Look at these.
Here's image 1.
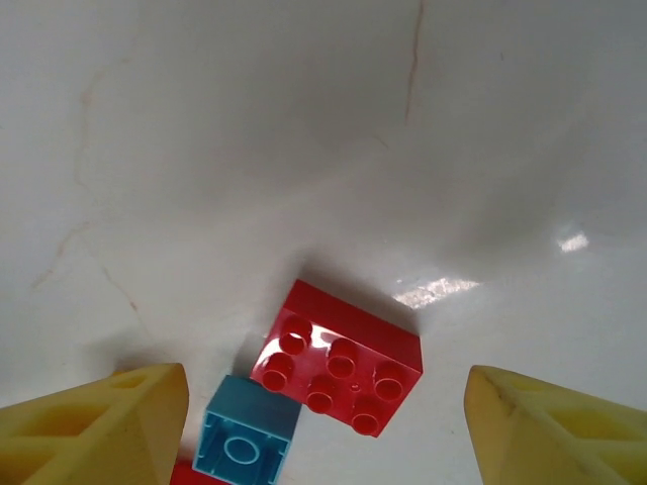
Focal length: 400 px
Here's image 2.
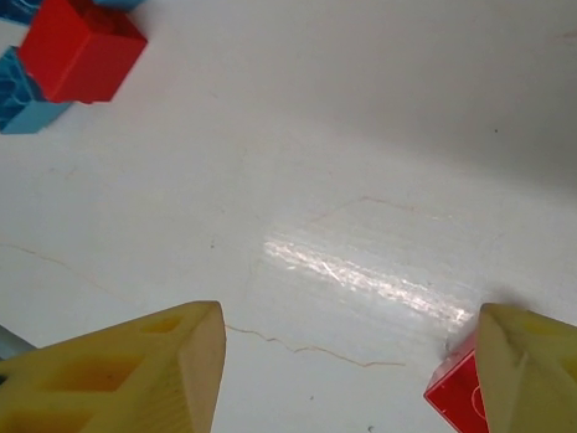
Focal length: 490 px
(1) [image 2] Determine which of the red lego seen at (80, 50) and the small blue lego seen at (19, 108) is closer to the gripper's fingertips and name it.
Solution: The red lego.
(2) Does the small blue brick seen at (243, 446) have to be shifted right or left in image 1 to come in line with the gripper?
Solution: Right.
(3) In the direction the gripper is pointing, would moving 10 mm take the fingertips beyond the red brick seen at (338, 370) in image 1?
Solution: No.
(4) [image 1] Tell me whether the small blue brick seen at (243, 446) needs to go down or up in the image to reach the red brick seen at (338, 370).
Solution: Up.
